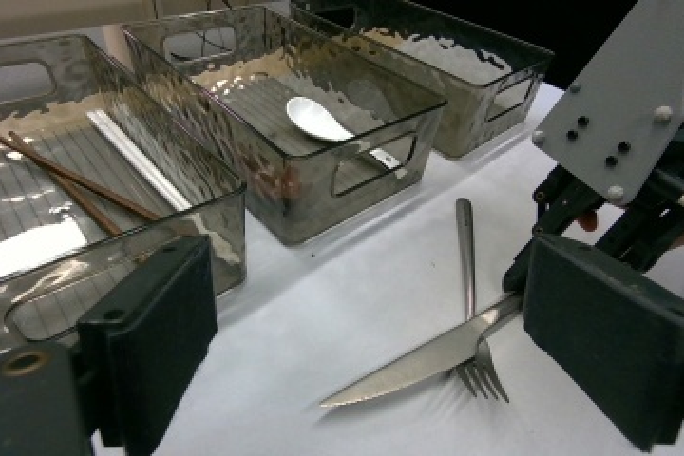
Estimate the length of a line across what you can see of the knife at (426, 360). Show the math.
Physical span ≈ 1.7 cm
Opposite edges: (419, 346), (434, 373)
Apparent span = √((434 − 419)² + (373 − 346)²) = 31 px
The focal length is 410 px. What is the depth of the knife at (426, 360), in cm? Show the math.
Depth = focal length × physical span ÷ apparent span = 410 × 1.7 ÷ 31 = 22.5 cm
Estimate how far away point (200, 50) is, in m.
0.429
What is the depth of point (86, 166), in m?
0.331
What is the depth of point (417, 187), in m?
0.362
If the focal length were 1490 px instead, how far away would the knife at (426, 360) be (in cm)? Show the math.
Depth = focal length × physical span ÷ apparent span = 1490 × 1.7 ÷ 31 = 81.7 cm
